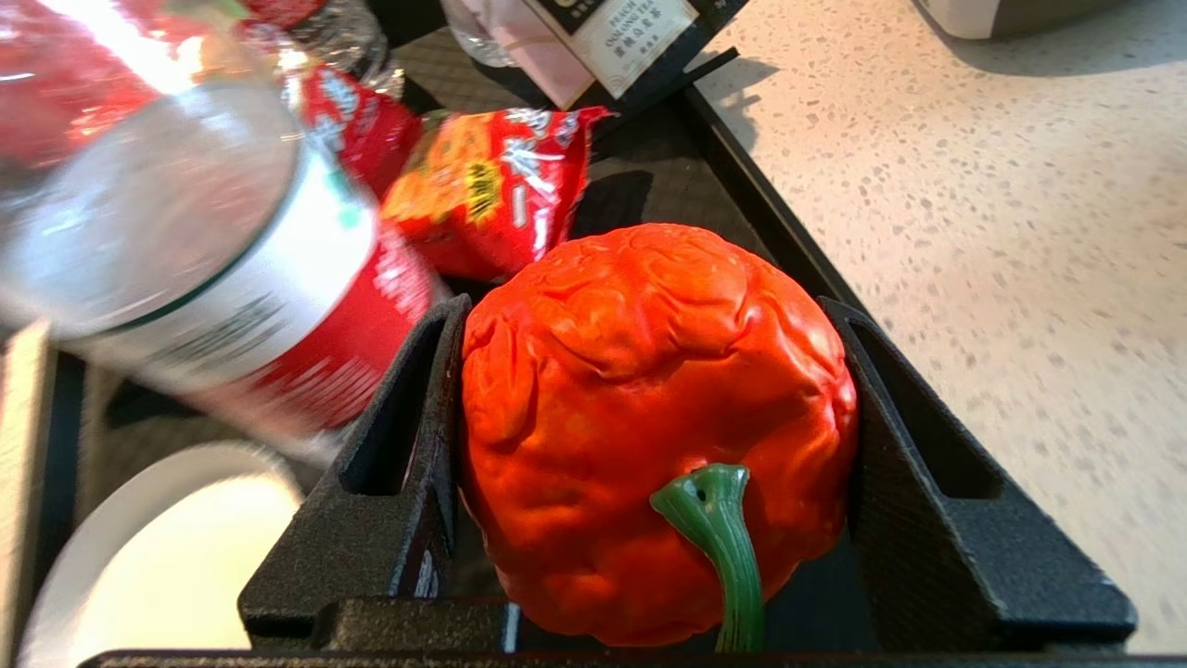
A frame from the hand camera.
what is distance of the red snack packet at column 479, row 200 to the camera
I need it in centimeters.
21.4 cm
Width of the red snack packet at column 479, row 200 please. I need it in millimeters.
69 mm
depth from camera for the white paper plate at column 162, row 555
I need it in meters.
0.219 m
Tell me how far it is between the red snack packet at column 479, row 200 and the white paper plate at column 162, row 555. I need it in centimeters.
17.3 cm
